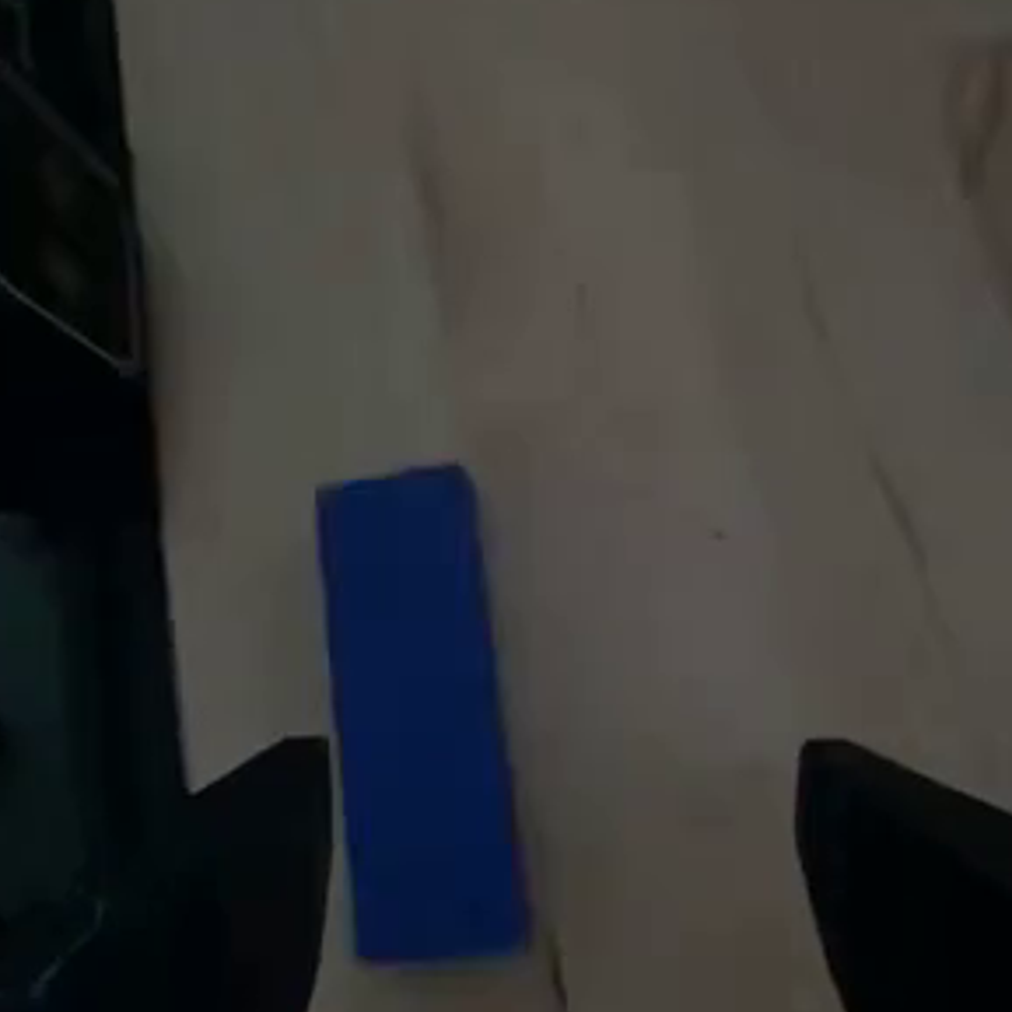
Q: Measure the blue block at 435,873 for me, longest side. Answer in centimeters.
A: 7.3 cm
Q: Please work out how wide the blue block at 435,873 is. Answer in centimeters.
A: 2.4 cm
